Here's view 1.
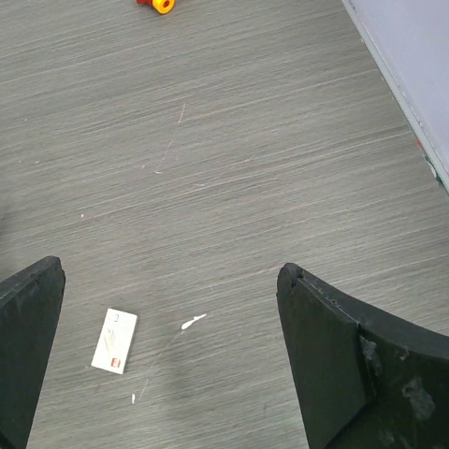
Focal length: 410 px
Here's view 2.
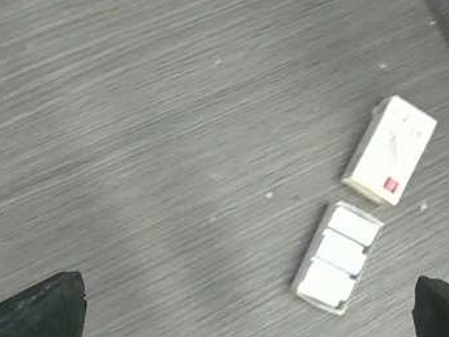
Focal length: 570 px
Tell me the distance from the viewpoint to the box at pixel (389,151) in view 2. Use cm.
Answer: 31.4 centimetres
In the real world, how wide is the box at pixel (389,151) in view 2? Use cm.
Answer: 3.5 centimetres
